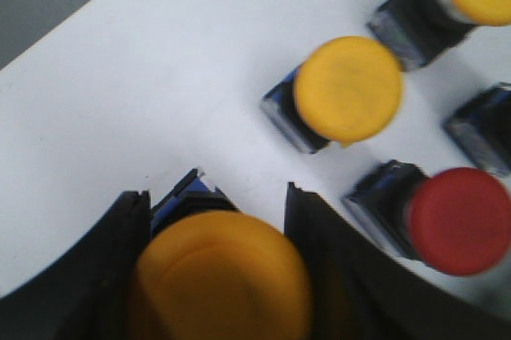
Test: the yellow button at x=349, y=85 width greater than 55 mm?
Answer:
no
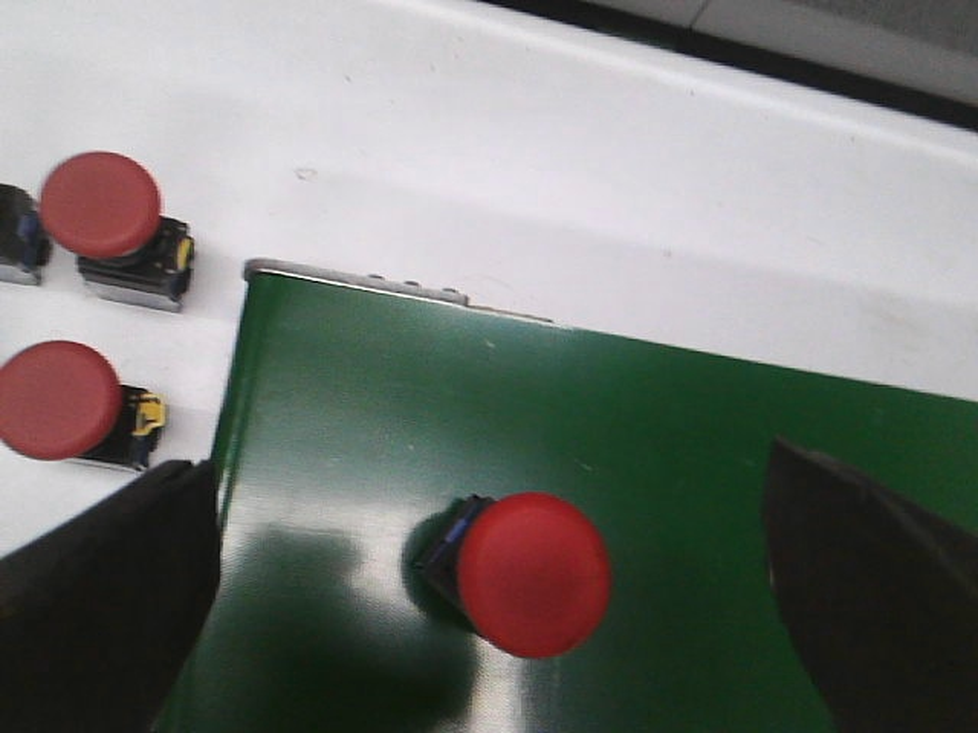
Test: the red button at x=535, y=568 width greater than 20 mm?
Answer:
yes
